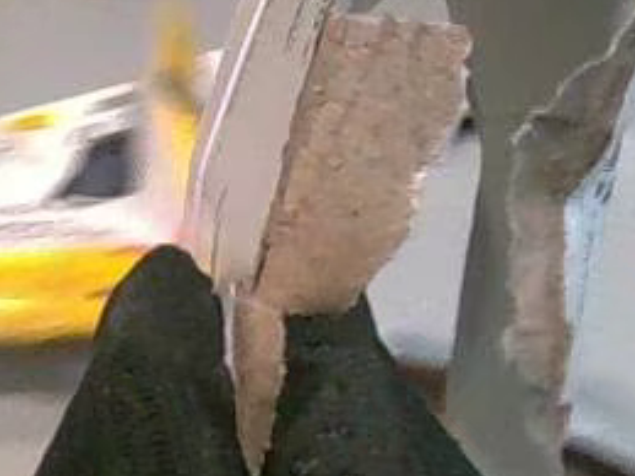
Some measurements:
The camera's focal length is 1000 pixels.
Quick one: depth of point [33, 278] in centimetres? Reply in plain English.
The camera's distance to point [33, 278] comes out to 24.9 cm.
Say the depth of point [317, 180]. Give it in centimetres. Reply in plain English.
The camera sees point [317, 180] at a depth of 7.9 cm.
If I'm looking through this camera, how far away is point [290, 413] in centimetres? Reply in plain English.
Point [290, 413] lies at roughly 7.0 cm from the camera.
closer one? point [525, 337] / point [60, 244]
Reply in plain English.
Between point [60, 244] and point [525, 337], the nearer to the camera turns out to be point [525, 337].
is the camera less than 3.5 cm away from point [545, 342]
No
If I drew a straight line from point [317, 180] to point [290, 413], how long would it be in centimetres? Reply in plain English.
As the crow flies, point [317, 180] to point [290, 413] is 1.9 cm.
